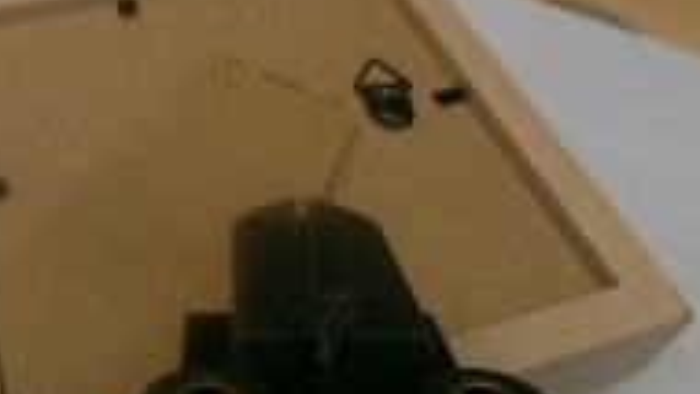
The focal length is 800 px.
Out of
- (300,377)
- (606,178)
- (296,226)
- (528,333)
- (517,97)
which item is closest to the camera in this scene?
(300,377)

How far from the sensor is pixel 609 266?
0.474 ft

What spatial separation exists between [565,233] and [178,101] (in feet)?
0.248

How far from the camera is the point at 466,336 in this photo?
0.431ft

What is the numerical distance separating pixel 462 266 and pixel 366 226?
48 mm

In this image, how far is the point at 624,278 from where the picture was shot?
0.471 feet

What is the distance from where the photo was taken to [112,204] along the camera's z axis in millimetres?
136

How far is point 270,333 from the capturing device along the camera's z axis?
0.250ft

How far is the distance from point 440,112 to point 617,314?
5.3 cm

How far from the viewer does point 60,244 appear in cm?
12.9

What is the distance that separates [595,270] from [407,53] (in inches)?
2.44

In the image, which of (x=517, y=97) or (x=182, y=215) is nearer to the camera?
(x=182, y=215)

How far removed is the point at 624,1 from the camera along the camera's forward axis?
0.284 meters

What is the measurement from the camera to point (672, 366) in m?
0.171

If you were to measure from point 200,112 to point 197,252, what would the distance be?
33 millimetres

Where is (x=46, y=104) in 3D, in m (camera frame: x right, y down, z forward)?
(-0.060, -0.018, 0.153)

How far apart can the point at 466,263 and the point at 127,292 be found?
5.9 cm

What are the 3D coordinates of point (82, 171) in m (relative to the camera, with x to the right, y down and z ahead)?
(-0.050, -0.005, 0.143)

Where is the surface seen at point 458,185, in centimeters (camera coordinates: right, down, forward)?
(2.0, -0.2, 15.5)

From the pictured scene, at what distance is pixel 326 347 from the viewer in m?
0.076

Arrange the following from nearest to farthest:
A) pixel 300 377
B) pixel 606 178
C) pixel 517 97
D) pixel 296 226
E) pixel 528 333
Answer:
1. pixel 300 377
2. pixel 296 226
3. pixel 528 333
4. pixel 517 97
5. pixel 606 178

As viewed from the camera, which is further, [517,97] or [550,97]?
[550,97]

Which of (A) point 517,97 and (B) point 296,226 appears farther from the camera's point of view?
(A) point 517,97
